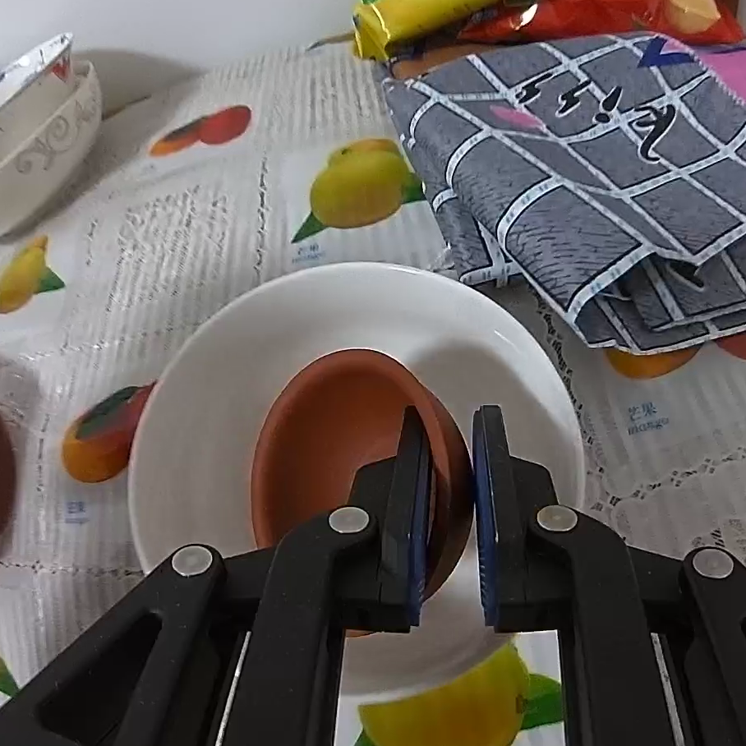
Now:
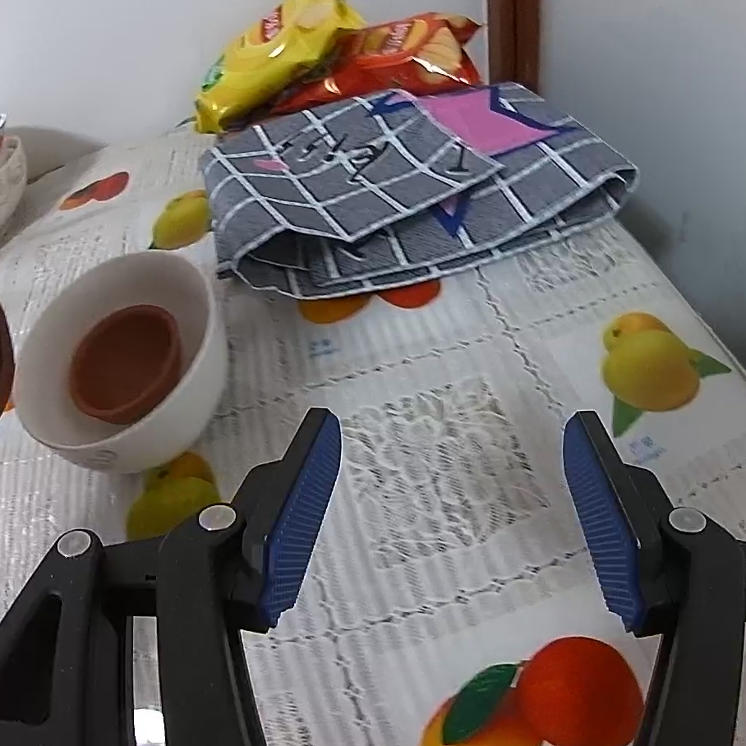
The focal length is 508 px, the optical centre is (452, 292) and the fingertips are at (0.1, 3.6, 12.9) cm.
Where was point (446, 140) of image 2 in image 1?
out of view
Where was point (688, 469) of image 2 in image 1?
out of view
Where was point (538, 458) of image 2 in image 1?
out of view
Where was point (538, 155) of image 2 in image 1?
out of view
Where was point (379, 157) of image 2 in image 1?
[667, 126]
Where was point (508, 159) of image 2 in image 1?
out of view
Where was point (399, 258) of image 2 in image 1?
[744, 289]
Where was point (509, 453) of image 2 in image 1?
out of view
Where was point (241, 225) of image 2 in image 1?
[562, 233]
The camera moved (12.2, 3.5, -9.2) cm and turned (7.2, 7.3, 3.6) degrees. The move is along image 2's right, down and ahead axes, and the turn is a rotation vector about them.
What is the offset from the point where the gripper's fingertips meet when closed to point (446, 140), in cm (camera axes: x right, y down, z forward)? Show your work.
Match in image 1: out of view, so can't triangulate
Depth ≈ 33.8 cm
Right of the camera ≈ -0.4 cm
Down from the camera ≈ -10.5 cm
Offset = (right, down, depth) − fingertips = (-0.4, -10.5, 33.8) − (0.1, 3.6, 12.9) = (-0.5, -14.1, 20.9) cm
If I closed now, would that point be between the fingertips? no
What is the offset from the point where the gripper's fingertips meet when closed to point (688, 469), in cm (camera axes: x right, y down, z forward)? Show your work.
Match in image 1: out of view, so can't triangulate
Depth ≈ 19.5 cm
Right of the camera ≈ 10.3 cm
Down from the camera ≈ 7.7 cm
Offset = (right, down, depth) − fingertips = (10.3, 7.7, 19.5) − (0.1, 3.6, 12.9) = (10.2, 4.1, 6.6) cm
If I closed now, would that point be between the fingertips? no
